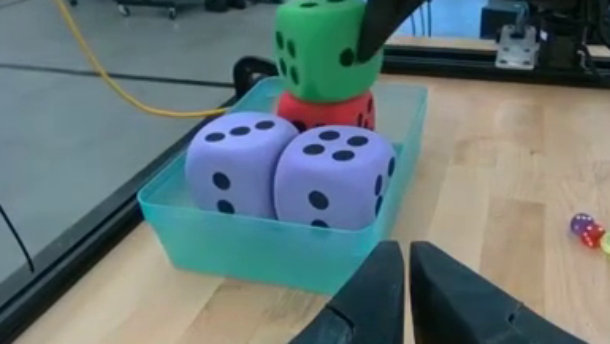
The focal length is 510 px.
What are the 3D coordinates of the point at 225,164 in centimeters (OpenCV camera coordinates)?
(-6.0, -0.6, 40.5)

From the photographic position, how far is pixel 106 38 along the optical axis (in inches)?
152.67

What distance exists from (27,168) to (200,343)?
2.273 metres

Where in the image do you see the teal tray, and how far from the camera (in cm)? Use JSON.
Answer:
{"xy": [260, 246], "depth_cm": 36.4}

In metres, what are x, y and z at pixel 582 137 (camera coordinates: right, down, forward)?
(0.303, -0.038, 0.532)

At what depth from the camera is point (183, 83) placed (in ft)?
9.866

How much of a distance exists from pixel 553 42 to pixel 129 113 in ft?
7.947

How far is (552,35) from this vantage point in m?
0.653

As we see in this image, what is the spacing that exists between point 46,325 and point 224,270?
0.128m

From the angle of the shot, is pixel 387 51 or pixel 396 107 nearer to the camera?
pixel 396 107

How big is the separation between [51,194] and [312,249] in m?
2.047

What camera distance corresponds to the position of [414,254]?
10.1 cm

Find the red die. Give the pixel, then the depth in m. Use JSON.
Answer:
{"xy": [339, 111], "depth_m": 0.467}

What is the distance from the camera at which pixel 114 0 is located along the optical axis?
4.520m

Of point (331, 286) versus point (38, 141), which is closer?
point (331, 286)

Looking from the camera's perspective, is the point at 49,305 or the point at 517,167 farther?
the point at 517,167

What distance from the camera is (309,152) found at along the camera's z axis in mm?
401

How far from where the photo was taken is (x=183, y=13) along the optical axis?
4327 mm

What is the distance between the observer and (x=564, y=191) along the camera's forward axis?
45.5 cm

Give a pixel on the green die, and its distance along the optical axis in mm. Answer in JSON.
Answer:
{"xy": [325, 46], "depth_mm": 437}
